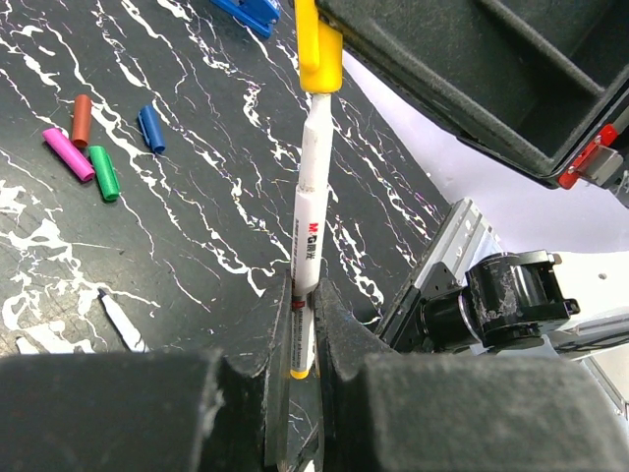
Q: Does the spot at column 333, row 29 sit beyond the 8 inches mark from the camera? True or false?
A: False.
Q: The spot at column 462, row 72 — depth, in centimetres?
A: 10.0
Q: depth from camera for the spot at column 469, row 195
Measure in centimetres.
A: 65.1
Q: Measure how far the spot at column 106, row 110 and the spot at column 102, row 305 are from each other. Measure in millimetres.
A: 166
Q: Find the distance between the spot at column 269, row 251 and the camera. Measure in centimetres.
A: 36.2
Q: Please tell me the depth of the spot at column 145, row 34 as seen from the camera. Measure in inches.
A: 14.9
